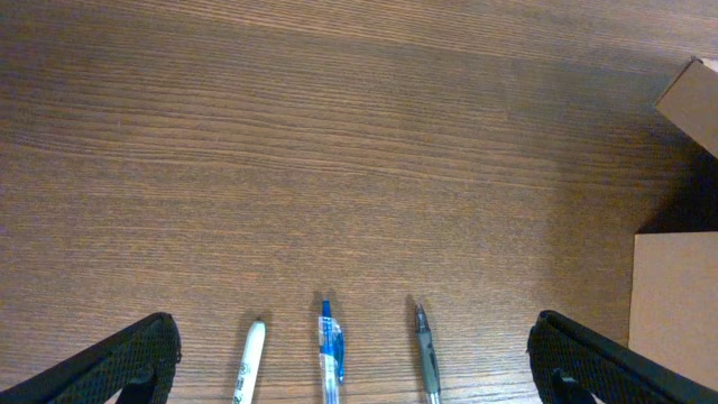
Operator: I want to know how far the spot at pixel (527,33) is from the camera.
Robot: roughly 29.7 centimeters
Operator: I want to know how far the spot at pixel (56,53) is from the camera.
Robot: roughly 24.2 centimeters
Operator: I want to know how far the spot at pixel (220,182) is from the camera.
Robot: roughly 24.7 centimeters
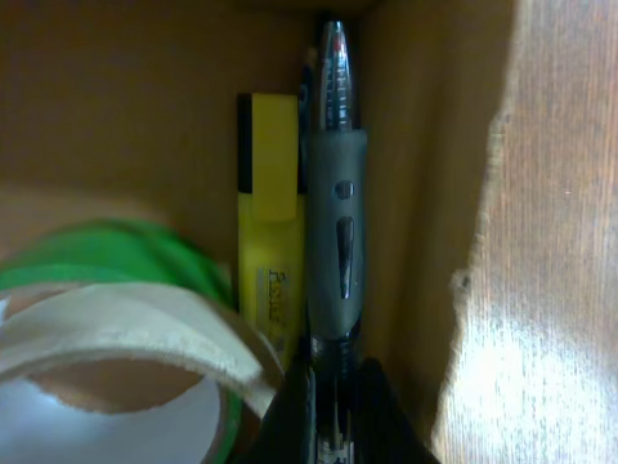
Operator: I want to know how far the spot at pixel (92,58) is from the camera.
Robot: roughly 14.1 centimeters
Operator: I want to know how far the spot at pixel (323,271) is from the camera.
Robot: roughly 8.4 centimeters
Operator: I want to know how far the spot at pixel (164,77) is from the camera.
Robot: roughly 14.6 centimeters
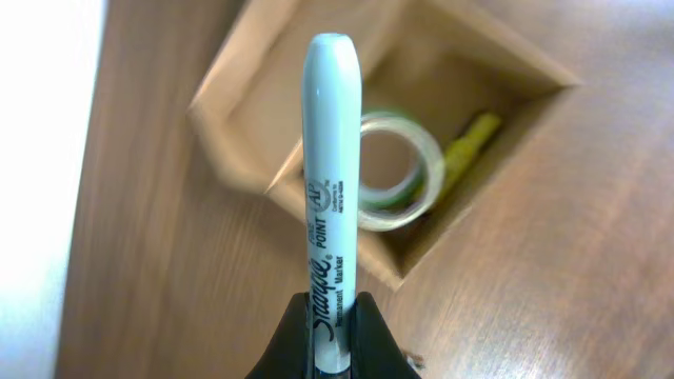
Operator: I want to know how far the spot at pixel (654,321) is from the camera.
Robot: roughly 32.9 centimeters
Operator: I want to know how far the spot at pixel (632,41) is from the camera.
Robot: roughly 29.8 centimeters
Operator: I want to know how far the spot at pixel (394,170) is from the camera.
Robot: roughly 35.5 centimeters
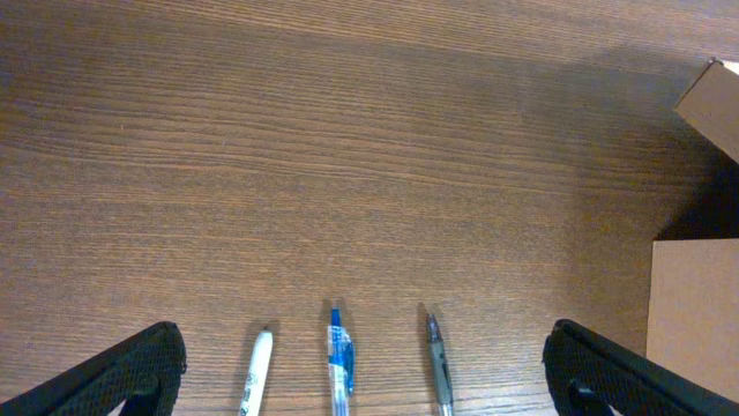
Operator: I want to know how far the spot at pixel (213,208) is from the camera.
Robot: roughly 24.4 centimeters
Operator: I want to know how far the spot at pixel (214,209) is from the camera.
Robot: roughly 24.4 centimeters
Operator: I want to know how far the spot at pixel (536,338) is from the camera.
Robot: roughly 26.3 centimeters
